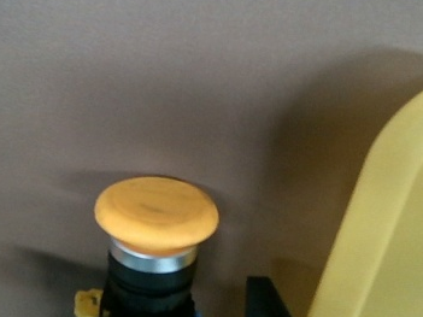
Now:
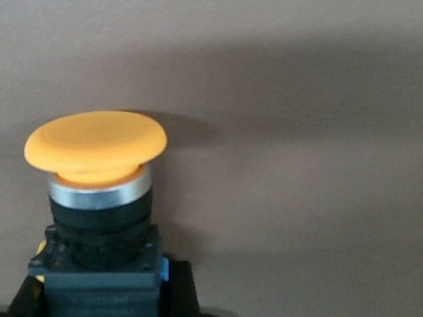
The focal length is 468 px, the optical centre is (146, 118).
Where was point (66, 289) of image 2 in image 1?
moved
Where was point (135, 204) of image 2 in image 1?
moved
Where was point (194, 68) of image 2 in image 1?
[10, 277]
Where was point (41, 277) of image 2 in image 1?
on the gripper
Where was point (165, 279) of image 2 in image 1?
on the gripper
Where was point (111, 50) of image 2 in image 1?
out of view
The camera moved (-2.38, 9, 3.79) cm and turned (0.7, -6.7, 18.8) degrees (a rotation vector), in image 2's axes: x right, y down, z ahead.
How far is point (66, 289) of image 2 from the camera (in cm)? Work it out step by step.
Match in image 1: it moved, so can't triangulate
Depth ≈ 13.2 cm
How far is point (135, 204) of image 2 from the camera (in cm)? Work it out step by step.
Match in image 1: it moved, so can't triangulate
Depth ≈ 13.0 cm
